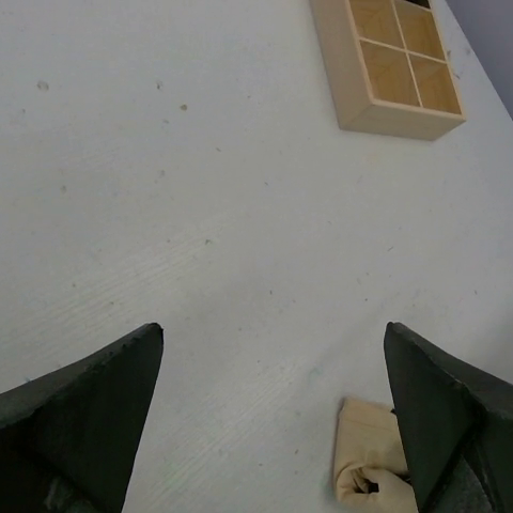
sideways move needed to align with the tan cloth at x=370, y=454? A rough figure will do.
Right by 73 mm

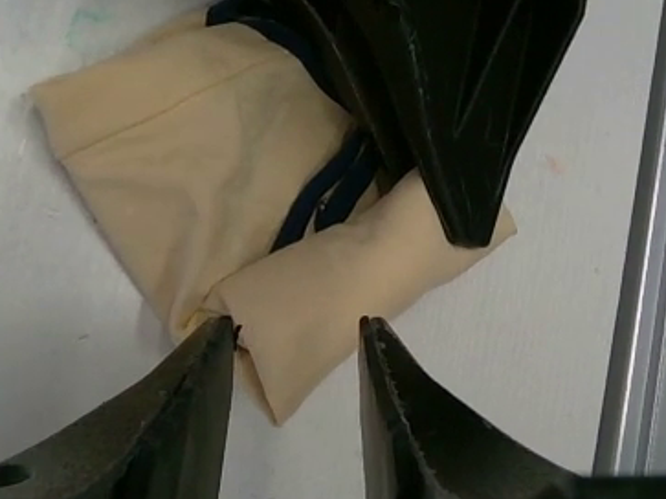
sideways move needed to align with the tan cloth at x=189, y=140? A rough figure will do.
Left by 32 mm

